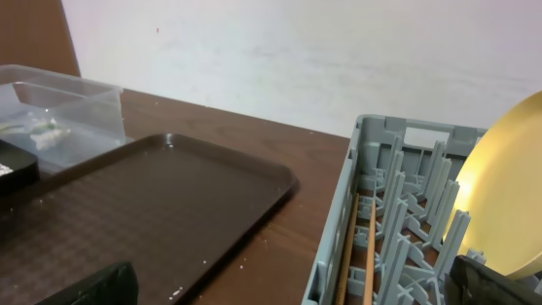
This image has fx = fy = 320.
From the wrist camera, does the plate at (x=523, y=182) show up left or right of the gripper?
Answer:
right
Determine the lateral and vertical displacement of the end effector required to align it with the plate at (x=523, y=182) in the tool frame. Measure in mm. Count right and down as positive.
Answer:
[213, 56]
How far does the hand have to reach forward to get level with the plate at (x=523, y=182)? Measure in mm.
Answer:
183
